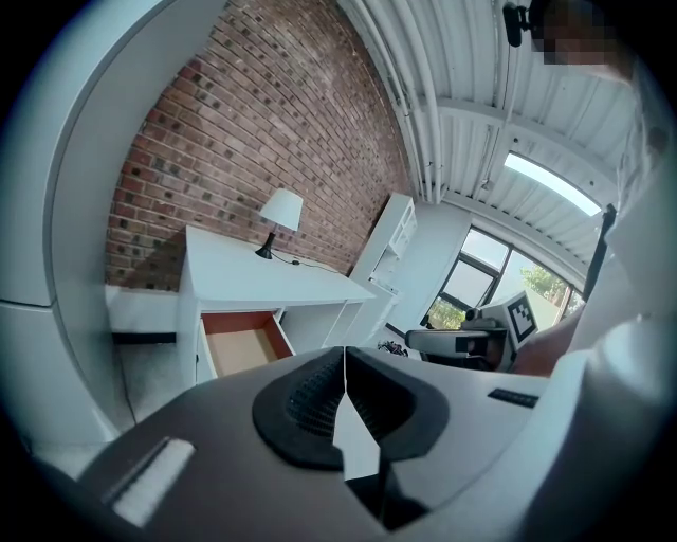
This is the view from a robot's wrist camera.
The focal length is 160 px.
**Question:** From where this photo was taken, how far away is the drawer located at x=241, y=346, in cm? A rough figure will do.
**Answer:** 52

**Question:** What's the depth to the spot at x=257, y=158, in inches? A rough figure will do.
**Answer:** 28

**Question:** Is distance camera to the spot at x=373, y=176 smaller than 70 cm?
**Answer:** no

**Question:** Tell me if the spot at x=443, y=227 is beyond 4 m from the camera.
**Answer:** no

